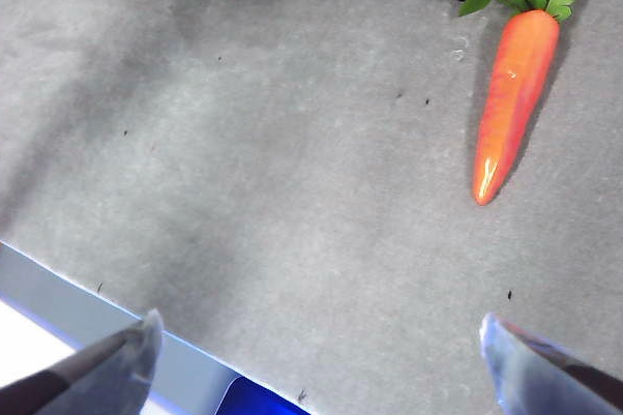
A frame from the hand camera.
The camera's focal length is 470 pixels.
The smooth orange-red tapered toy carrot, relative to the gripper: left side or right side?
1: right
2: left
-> 1
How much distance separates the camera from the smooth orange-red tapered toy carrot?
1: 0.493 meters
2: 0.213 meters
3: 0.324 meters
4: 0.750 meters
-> 3
